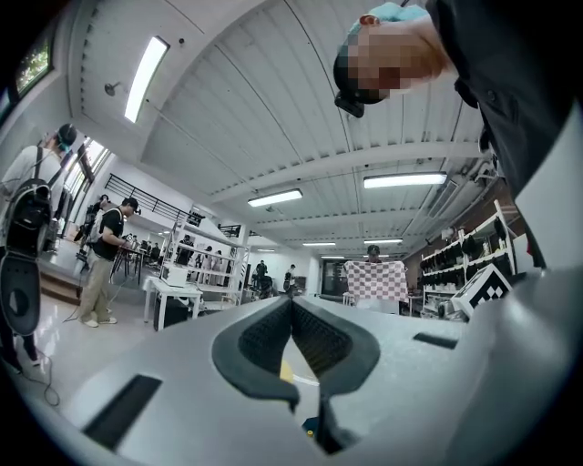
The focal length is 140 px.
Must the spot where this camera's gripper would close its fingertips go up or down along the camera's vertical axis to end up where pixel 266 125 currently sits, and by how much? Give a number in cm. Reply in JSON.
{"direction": "up", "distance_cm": 143.0}

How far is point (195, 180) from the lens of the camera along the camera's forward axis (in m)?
2.731

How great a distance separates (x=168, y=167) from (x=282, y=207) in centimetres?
289.6

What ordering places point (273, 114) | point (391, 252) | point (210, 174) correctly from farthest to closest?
point (391, 252), point (210, 174), point (273, 114)

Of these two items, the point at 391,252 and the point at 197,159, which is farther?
the point at 391,252

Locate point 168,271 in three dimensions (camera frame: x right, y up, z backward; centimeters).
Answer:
(-168.0, -57.5, -151.4)

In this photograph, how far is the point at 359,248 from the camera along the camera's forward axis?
197.41 inches

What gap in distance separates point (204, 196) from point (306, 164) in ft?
9.127

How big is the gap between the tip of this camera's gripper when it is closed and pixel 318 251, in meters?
5.619

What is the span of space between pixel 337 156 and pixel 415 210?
8.564ft

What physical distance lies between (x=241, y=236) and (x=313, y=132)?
3680mm

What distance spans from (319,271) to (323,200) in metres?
3.502

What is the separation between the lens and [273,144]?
1801 mm

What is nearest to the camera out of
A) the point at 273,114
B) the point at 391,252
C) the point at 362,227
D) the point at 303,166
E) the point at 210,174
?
the point at 273,114

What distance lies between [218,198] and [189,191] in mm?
771

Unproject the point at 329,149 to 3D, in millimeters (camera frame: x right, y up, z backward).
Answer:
(574, 1172, -1778)

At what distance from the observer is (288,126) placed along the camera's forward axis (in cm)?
152.2

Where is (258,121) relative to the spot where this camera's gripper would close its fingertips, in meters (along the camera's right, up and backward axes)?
(-0.409, 1.459, -1.361)

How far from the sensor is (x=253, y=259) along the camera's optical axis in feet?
20.586

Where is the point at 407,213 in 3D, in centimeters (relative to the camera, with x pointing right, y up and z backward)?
(291.0, 42.5, -276.8)

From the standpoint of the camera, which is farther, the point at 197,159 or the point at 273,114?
the point at 197,159

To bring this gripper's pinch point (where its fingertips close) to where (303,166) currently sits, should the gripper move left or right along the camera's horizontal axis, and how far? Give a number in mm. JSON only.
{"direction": "right", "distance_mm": 217}

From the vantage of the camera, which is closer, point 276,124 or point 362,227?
point 276,124

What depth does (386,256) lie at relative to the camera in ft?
17.292

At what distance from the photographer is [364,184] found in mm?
1775

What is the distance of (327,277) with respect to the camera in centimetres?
554.2

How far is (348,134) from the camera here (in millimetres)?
1485
